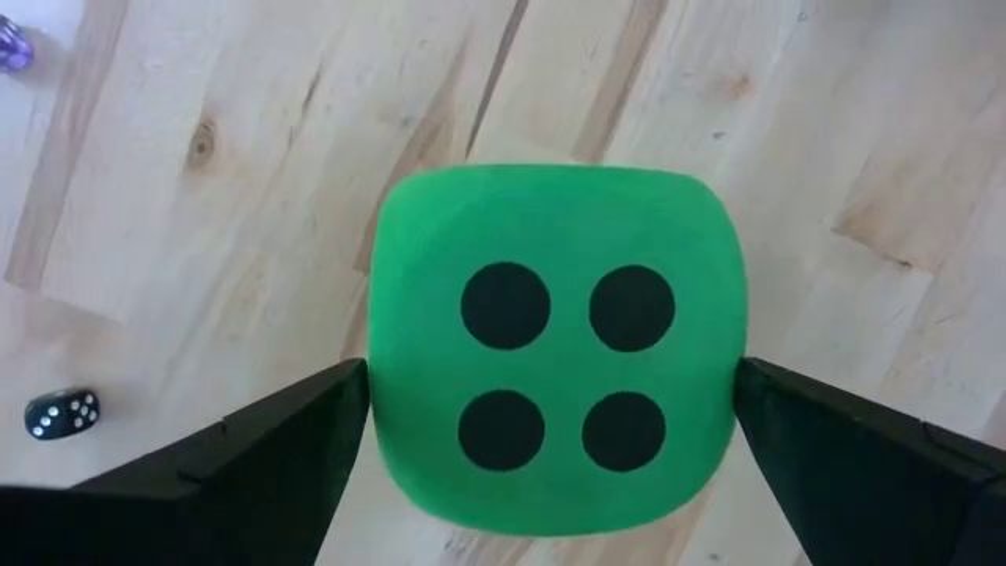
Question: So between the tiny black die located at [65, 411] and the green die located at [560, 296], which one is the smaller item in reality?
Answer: tiny black die

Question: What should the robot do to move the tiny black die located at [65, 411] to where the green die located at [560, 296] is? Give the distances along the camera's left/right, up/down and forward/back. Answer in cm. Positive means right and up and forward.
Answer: [16, 4, -7]

